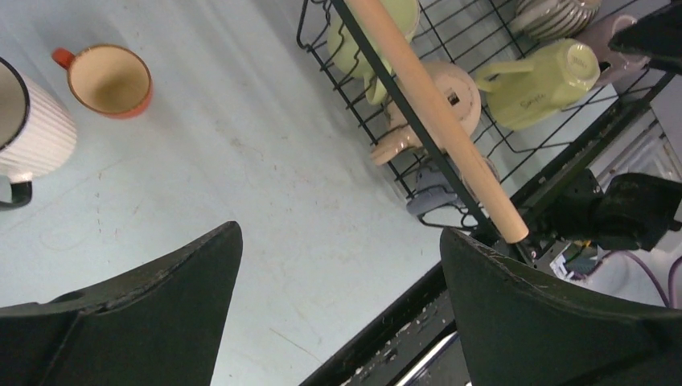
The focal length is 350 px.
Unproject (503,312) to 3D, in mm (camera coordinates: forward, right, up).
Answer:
(90, 42, -31)

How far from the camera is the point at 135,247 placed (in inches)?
13.72

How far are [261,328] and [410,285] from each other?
19.1cm

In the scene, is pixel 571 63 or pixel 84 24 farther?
pixel 571 63

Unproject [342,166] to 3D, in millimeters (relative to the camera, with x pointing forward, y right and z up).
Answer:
(428, -1, 35)

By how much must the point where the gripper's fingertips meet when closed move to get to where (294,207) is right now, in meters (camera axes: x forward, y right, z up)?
(0.255, -0.055, 0.002)

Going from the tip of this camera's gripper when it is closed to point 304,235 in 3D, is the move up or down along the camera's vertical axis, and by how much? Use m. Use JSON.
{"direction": "down", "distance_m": 0.030}

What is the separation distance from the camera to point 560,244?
51.8cm

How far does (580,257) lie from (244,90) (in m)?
0.546

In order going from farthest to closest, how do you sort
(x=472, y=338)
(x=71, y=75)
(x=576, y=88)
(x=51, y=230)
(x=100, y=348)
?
(x=576, y=88)
(x=51, y=230)
(x=71, y=75)
(x=472, y=338)
(x=100, y=348)

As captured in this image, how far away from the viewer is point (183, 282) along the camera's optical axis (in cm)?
9.7

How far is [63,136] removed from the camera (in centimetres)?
31.0

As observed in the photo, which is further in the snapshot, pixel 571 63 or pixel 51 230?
pixel 571 63

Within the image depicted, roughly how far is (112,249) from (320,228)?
0.216 m

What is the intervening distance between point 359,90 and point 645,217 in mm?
361

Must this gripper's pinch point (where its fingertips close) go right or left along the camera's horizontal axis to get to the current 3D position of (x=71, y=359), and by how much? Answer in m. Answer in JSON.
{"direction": "left", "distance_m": 0.045}

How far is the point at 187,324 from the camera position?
0.100 metres

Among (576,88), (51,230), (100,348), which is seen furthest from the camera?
(576,88)

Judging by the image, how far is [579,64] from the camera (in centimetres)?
38.6

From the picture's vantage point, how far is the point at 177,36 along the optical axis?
379 mm

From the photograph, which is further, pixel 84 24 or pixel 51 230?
pixel 84 24

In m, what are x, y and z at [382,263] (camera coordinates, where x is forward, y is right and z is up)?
(0.435, 0.050, -0.087)

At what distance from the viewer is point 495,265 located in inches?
3.83

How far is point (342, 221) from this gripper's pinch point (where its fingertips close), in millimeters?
273

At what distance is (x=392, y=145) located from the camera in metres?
0.365

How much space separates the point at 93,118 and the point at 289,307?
284mm

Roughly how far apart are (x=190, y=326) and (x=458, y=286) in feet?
0.298
